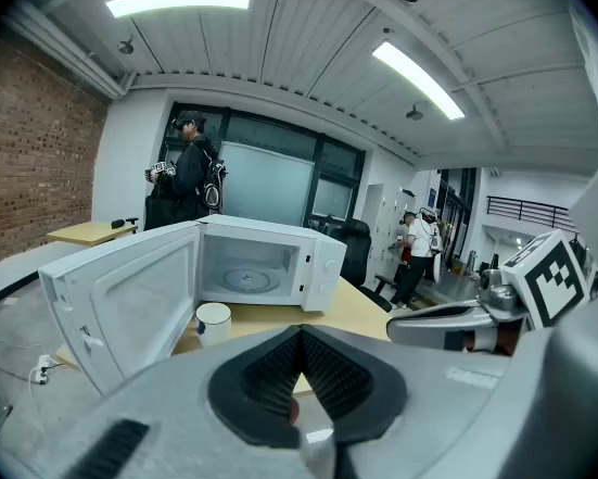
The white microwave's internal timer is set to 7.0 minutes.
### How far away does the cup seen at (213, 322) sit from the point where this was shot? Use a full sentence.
The estimated depth of the cup seen at (213, 322) from the camera is 27.4 centimetres.

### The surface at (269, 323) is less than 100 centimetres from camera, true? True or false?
true

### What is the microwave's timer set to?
7.0 minutes

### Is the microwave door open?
Yes, it's open.

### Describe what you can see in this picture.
A wide-angle view over a gripper shows a white appliance and a mug on a wooden table, with people standing in a bright room behind and a brick wall to the left.

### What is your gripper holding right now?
It doesn't appear to be holding anything.

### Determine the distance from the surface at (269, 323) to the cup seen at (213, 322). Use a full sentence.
A string stretched from the surface at (269, 323) to the cup seen at (213, 322) would measure 19.5 centimetres.

